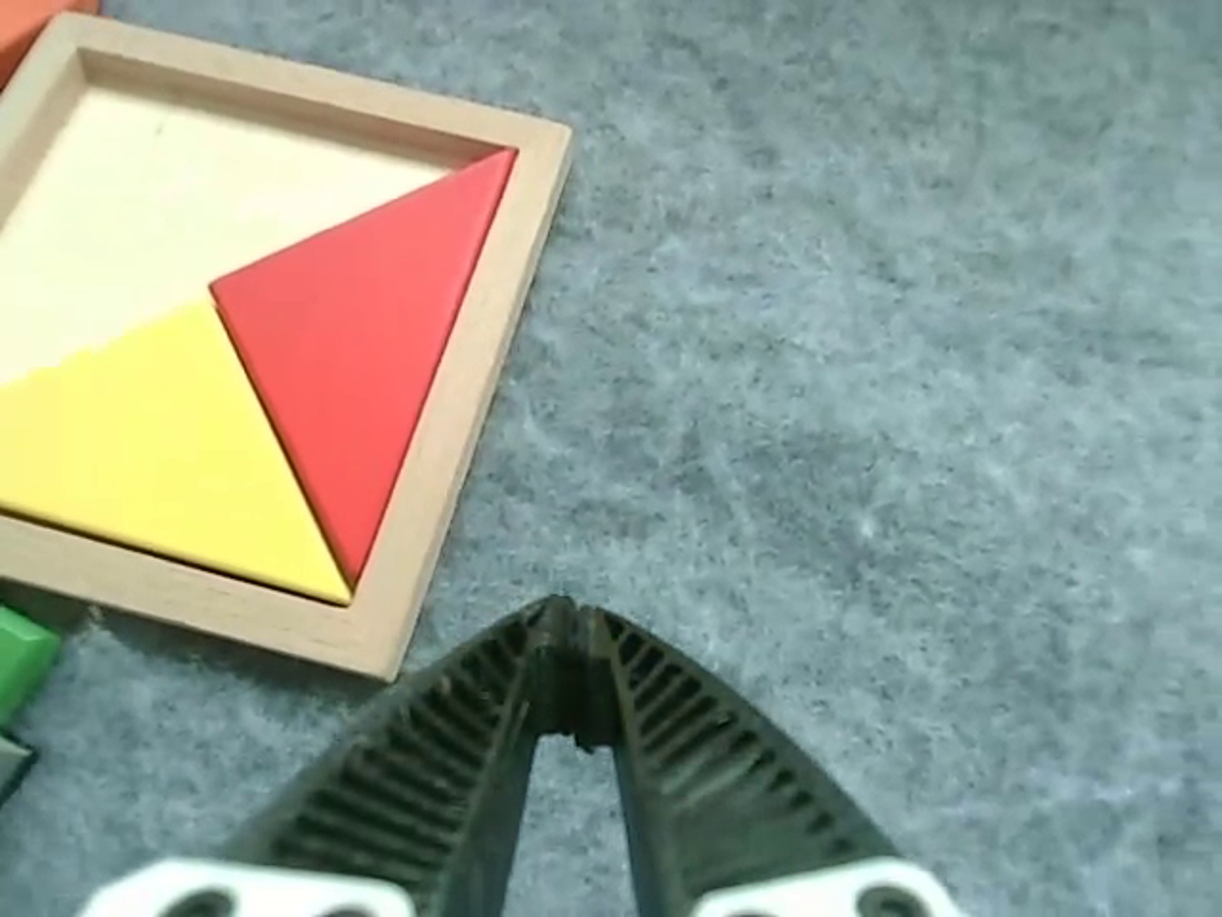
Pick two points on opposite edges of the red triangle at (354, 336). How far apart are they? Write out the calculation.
Physical span ≈ 4.7 cm
Edge pixels: (213, 284), (437, 367)
Apparent span = √((437 - 213)² + (367 - 284)²) = 239 px
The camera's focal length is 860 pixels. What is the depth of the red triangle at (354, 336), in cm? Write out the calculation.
Distance = focal length × physical span / apparent span = 860 × 4.7 / 239 = 16.9 cm
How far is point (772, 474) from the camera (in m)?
0.167
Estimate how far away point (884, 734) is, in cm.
15.1
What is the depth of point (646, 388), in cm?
17.3
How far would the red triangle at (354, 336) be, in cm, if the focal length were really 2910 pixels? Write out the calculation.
Distance = focal length × physical span / apparent span = 2910 × 4.7 / 239 = 57.2 cm
